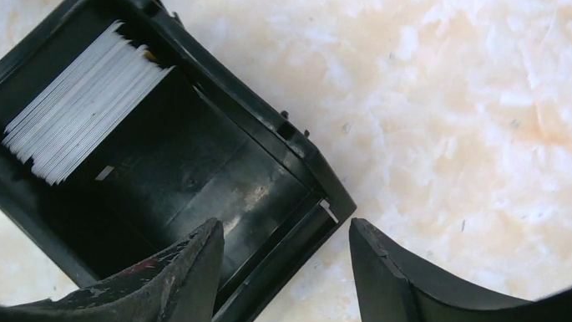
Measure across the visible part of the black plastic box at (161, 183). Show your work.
Real size ≈ 17.8 cm
Endpoints: (16, 47), (277, 291)
Size in pixels = √((277 − 16)² + (291 − 47)²) = 357 px
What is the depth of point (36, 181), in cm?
18.5
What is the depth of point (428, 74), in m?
0.257
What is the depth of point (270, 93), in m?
0.251
